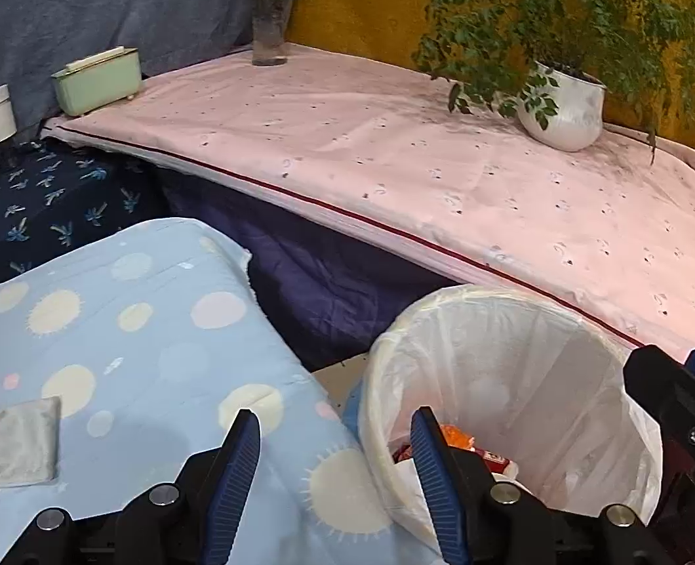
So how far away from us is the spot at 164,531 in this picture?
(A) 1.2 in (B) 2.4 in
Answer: B
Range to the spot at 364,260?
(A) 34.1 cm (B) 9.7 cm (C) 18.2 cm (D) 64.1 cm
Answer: D
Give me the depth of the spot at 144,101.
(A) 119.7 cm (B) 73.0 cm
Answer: B
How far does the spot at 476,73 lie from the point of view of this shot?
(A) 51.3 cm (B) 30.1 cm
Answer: A
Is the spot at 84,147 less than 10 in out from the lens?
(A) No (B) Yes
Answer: A
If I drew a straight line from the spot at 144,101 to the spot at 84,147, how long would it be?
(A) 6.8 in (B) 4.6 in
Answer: A
